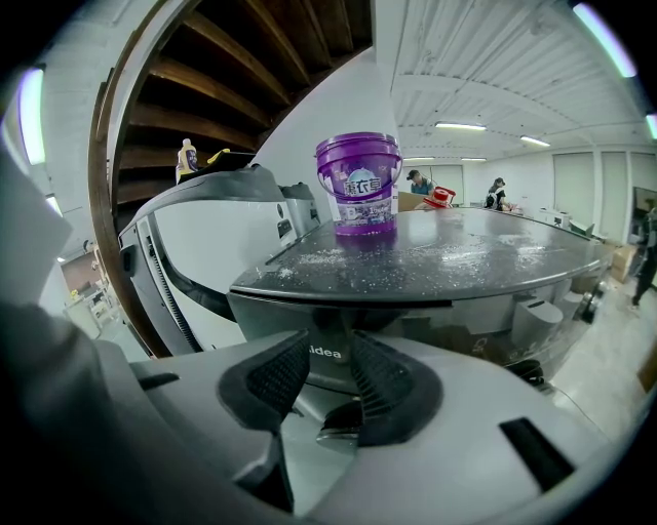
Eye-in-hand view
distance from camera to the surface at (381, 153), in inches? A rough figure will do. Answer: 9 in.
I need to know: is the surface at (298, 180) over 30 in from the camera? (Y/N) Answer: Y.
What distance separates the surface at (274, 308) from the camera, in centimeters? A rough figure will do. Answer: 13 cm.
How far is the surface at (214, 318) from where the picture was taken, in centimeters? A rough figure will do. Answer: 36 cm.
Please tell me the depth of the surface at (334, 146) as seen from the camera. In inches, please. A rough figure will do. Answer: 9 in.
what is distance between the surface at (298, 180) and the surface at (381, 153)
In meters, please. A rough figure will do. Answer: 1.41 m.
